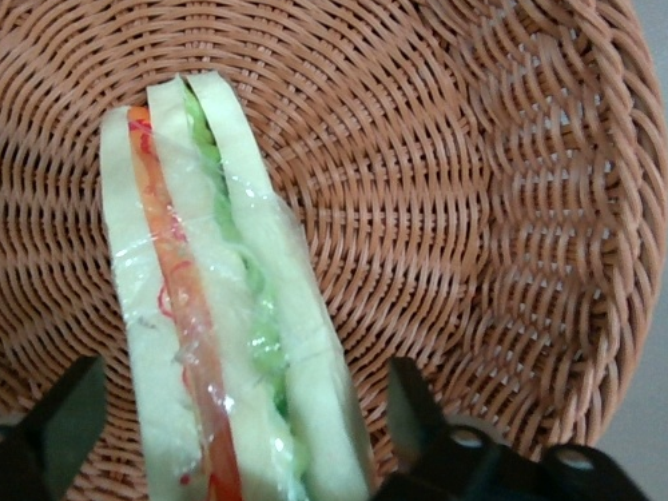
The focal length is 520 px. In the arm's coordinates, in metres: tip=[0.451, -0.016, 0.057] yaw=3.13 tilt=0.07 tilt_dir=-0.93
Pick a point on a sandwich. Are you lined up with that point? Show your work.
Sandwich: at (217, 330)
Going straight down, the gripper lands at: (249, 369)
Gap right in the image ≈ -0.004 m
Gap up in the image ≈ 0.024 m
Image right, in the arm's axes = (cos(yaw), sin(yaw)) = (cos(3.13), sin(3.13)) = (-1.000, 0.012)
Image up, in the arm's axes = (-sin(yaw), cos(yaw)) = (-0.012, -1.000)
Move = gap right × image right + gap up × image up = -0.004 × (-1.000, 0.012) + 0.024 × (-0.012, -1.000) = (0.004, -0.024) m
Goal = tip + move = (0.451, -0.016) + (0.004, -0.024) = (0.455, -0.040) m
Distance to move = √(0.004² + (-0.024)²) = 0.024 m
Lined up (within 0.02 m)? 0.024 ≥ 0.02, so no
